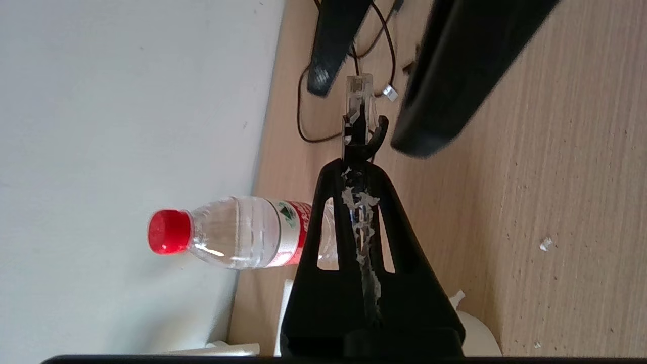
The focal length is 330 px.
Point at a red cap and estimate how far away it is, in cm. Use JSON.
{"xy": [169, 225], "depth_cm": 23.4}
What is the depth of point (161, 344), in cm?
44.5
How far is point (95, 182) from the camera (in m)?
0.371
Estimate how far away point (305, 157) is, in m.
0.457
